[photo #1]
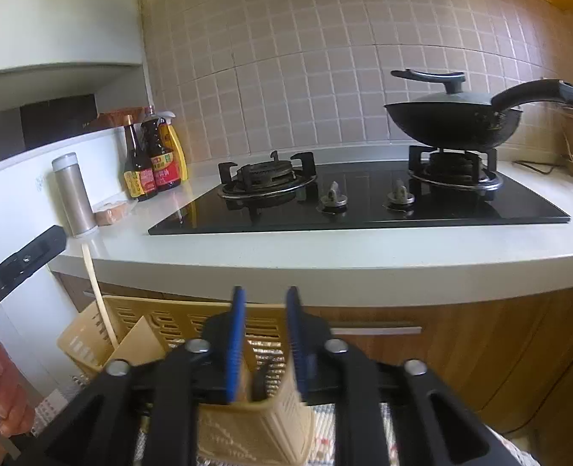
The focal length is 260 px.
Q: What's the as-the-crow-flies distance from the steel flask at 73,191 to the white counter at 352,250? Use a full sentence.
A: A straight line from the steel flask at 73,191 to the white counter at 352,250 would be 59.6 cm long.
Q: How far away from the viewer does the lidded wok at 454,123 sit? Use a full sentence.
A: The distance between the lens and the lidded wok at 454,123 is 33.9 cm.
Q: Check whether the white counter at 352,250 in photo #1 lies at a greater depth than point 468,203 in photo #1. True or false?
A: false
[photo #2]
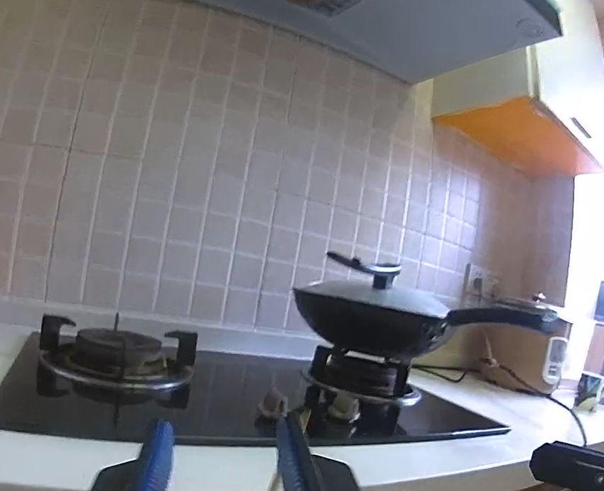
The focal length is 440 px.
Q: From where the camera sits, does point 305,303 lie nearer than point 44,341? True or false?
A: false
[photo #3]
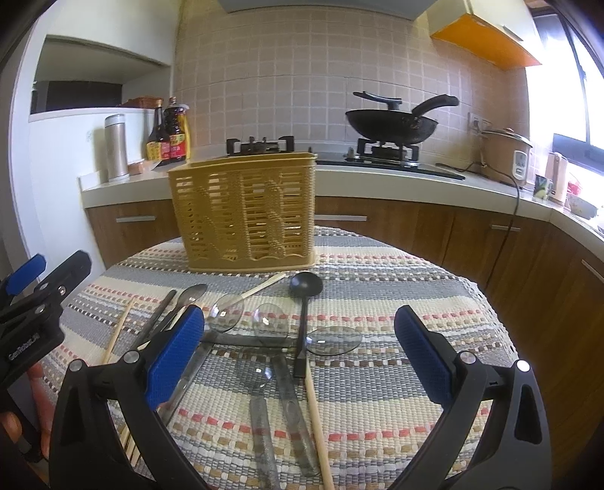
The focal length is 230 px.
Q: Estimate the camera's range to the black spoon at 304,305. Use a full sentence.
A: From the viewpoint of this photo, the black spoon at 304,305 is 24.7 cm away.
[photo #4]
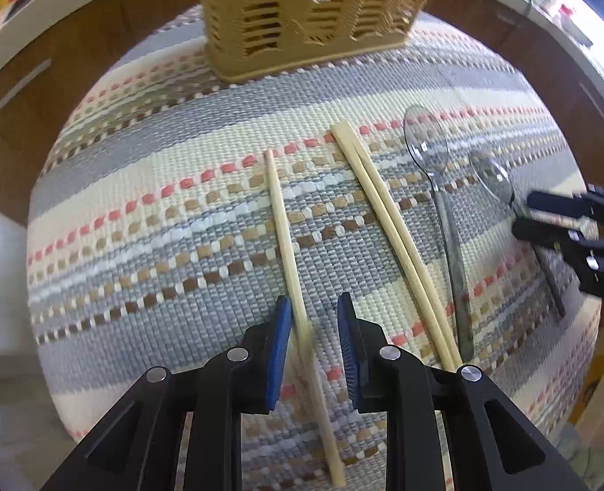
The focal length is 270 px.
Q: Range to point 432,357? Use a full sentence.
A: In camera coordinates, point 432,357 has a depth of 13.2 cm.
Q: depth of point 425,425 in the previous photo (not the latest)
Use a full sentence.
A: The z-distance from the camera to point 425,425 in the previous photo (not the latest) is 11.7 cm.
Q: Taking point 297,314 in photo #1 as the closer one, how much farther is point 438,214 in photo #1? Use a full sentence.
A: How much farther point 438,214 in photo #1 is than point 297,314 in photo #1 from the camera: 21.6 cm.
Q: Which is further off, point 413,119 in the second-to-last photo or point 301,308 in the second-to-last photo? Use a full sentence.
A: Measured from the camera, the farther of point 413,119 in the second-to-last photo and point 301,308 in the second-to-last photo is point 413,119 in the second-to-last photo.
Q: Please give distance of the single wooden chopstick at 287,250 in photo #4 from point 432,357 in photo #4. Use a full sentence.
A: distance from the single wooden chopstick at 287,250 in photo #4 to point 432,357 in photo #4 is roughly 10.4 cm
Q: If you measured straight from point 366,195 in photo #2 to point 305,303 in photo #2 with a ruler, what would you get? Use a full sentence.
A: The Euclidean distance from point 366,195 in photo #2 to point 305,303 in photo #2 measures 45.8 cm.
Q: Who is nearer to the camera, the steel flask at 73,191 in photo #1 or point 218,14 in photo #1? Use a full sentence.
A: Looking at the steel flask at 73,191 in photo #1 and point 218,14 in photo #1, the camera sits closer to the steel flask at 73,191 in photo #1.
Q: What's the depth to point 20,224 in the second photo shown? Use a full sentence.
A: In camera coordinates, point 20,224 in the second photo shown has a depth of 71.8 cm.
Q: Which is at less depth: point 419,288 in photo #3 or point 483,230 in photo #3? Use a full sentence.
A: Looking at point 419,288 in photo #3 and point 483,230 in photo #3, the camera sits closer to point 419,288 in photo #3.
